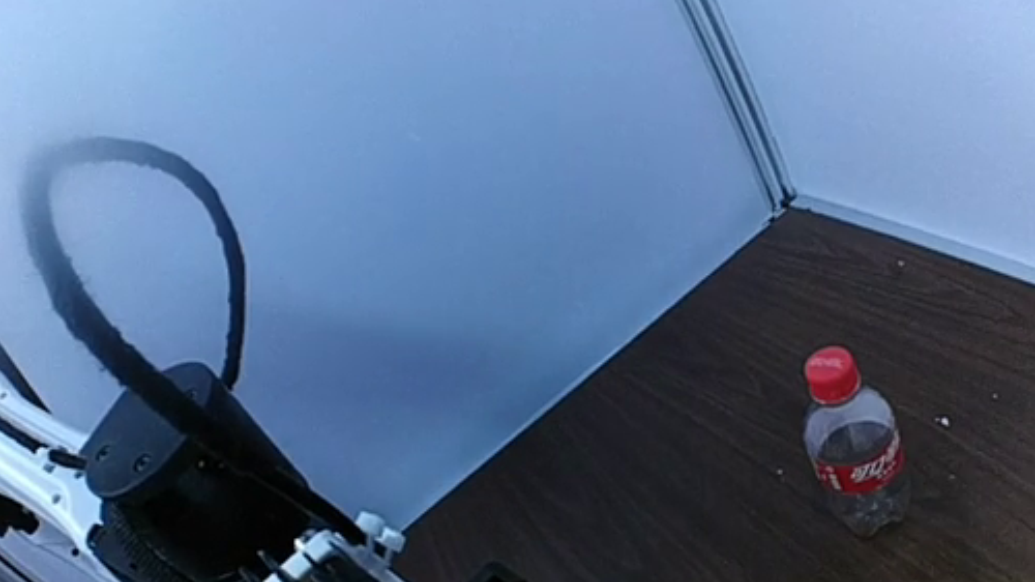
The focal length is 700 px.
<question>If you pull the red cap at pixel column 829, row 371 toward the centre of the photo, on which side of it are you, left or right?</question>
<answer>left</answer>
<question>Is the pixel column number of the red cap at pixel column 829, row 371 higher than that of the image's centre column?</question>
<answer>yes</answer>
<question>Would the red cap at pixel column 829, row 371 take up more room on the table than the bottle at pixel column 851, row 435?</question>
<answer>no</answer>
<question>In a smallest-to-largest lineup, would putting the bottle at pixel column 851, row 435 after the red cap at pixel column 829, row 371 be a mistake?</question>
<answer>no</answer>
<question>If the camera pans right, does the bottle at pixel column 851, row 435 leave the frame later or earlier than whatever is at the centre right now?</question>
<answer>later</answer>
